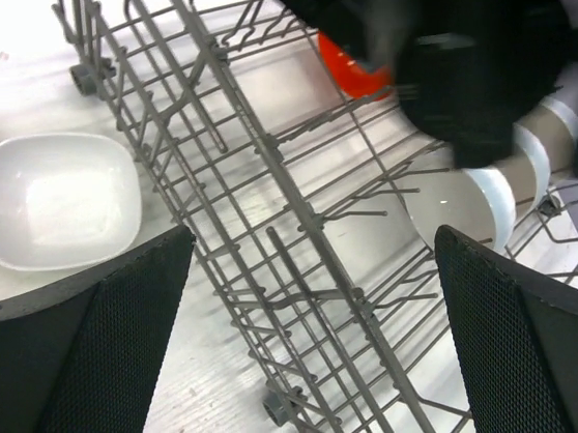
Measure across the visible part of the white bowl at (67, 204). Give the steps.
True span ~ 10.5 cm
Edge pixels: (67, 134), (67, 267)
Span in pixels = 267 - 134 = 133 px
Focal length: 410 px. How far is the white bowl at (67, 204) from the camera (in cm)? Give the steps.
Depth = focal length * true span / span in pixels = 410 * 10.5 / 133 = 32.4 cm
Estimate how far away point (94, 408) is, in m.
0.090
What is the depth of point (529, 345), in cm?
8.2
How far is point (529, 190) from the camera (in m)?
0.367
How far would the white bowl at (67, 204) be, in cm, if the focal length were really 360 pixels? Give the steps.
Depth = focal length * true span / span in pixels = 360 * 10.5 / 133 = 28.4 cm
